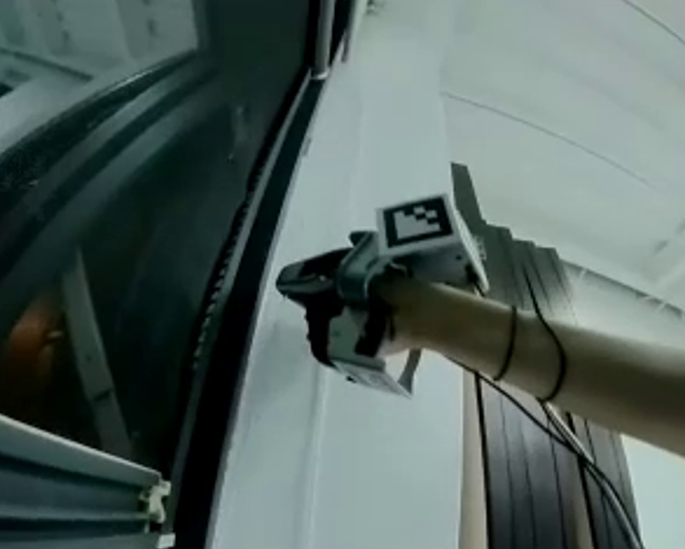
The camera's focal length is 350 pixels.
Question: Is the distance from the camera to the spot at pixel 538,197 greater than the distance to the spot at pixel 508,370? Format: JSON
Answer: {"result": true}

Question: Is the distance from the camera to the spot at pixel 630,290 greater than the distance to the spot at pixel 265,150? Format: JSON
Answer: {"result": true}

Question: Is the distance from the camera to the spot at pixel 623,445 greater than the distance to the spot at pixel 230,426? Format: JSON
Answer: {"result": true}

Question: distance from the spot at pixel 508,370 to the spot at pixel 613,178, in inches? Format: JSON
Answer: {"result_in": 86.0}

Question: Measure the straight-line distance from the spot at pixel 230,426 to the spot at pixel 630,290. (in inches) Format: JSON
Answer: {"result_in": 111.7}

